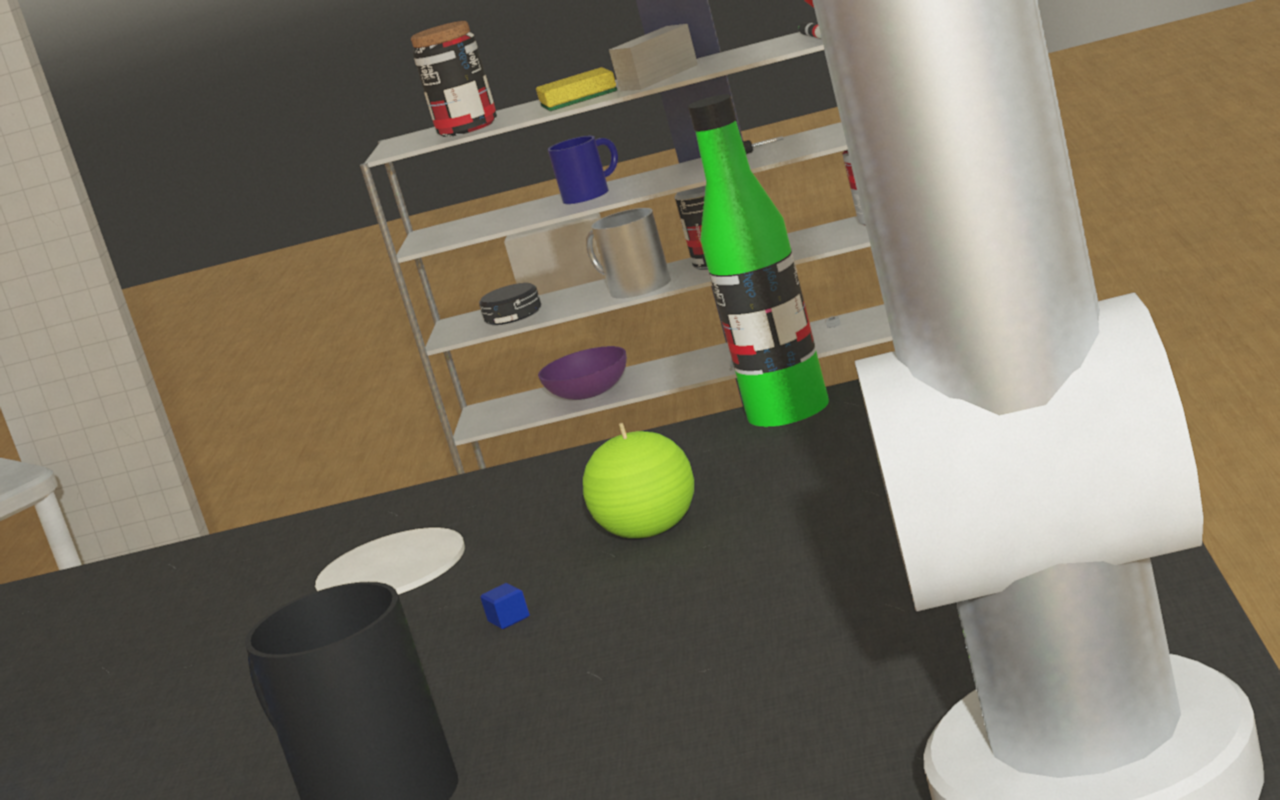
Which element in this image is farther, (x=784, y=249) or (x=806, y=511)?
(x=784, y=249)

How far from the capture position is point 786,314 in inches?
54.98

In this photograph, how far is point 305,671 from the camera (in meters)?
0.975

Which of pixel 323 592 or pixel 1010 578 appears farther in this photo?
pixel 323 592

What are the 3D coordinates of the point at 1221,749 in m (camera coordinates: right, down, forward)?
(0.237, 0.142, 0.815)

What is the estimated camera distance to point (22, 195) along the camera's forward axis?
2579mm

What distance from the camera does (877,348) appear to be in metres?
3.631

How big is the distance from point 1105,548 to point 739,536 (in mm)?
477

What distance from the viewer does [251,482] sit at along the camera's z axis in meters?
3.864

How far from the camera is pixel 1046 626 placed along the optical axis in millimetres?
803

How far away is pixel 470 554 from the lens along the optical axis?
4.399 ft

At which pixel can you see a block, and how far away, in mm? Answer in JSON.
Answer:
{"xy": [504, 606], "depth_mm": 1206}

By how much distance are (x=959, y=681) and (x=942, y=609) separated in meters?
0.085

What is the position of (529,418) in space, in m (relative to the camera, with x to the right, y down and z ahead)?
(-0.157, 0.026, 2.844)

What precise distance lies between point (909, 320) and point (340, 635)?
0.408 meters

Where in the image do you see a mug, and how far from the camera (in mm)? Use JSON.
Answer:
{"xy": [350, 697], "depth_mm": 981}

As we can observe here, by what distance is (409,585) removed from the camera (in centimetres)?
130.9

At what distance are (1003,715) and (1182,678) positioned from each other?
9.7 cm

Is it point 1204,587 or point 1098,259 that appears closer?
point 1204,587
